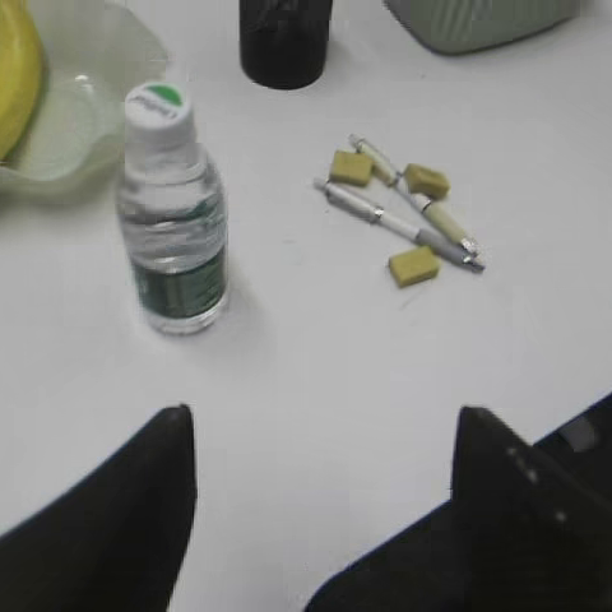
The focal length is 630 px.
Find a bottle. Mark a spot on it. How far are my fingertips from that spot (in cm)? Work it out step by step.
Where the fingertips would meet: pixel (323, 467), depth: about 12.0 cm
Bottle: pixel (171, 217), depth: about 31.6 cm
Forward = object depth - fingertip depth = 31.6 - 12.0 = 19.6 cm
Right of the fingertips: about -7.2 cm
Down from the fingertips: about -6.8 cm
Straight-line distance = sqrt(forward^2 + right^2 + down^2) = sqrt(19.6^2 + (-7.2)^2 + (-6.8)^2) = 22.0 cm
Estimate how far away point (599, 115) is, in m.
0.561
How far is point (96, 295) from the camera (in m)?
0.423
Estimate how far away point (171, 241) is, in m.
0.327
